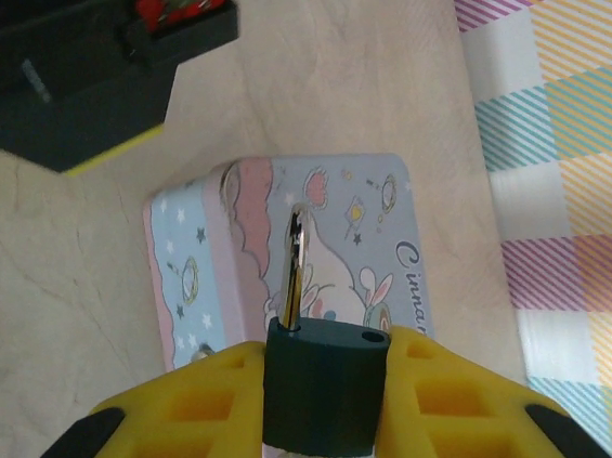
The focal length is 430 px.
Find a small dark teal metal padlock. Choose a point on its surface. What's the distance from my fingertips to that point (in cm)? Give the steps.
Where the fingertips would meet: at (320, 361), depth ≈ 9.3 cm
Small dark teal metal padlock: at (324, 377), depth ≈ 7.5 cm
Forward = object depth - fingertip depth = 7.5 - 9.3 = -1.8 cm
Right of the fingertips ≈ 0.0 cm
Down from the fingertips ≈ -0.4 cm
Distance = √(forward² + right² + down²) = √((-1.8)² + 0.0² + (-0.4)²) = 1.8 cm
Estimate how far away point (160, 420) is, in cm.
6.0
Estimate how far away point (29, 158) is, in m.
0.114
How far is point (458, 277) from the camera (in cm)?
43.6
